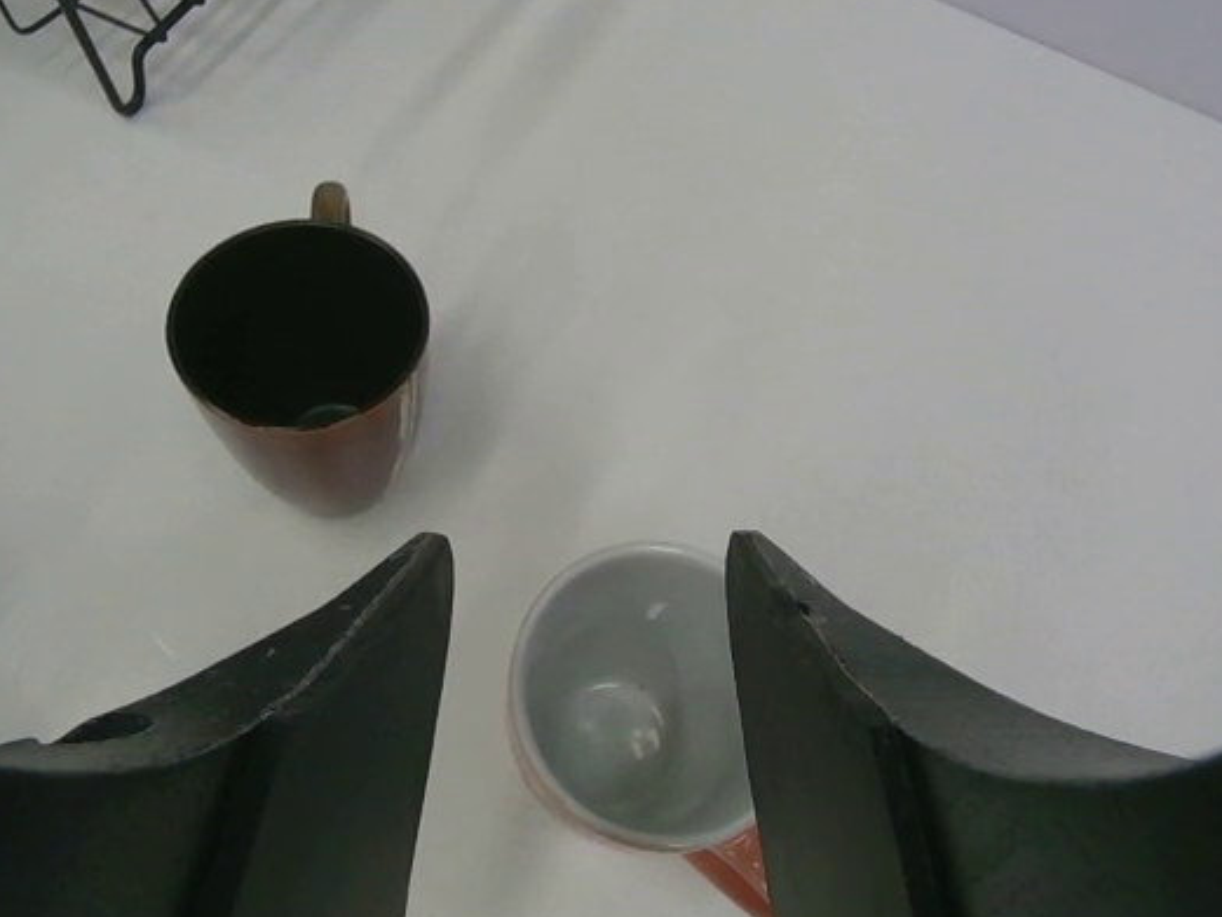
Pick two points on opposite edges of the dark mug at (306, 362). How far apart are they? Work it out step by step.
True size ≈ 6.7 cm
Edge pixels: (221, 436), (414, 271)
Apparent size = √((414 - 221)² + (436 - 271)²) = 254 px
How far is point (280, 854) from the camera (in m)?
0.07
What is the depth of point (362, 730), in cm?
9.2
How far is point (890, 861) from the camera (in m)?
0.07
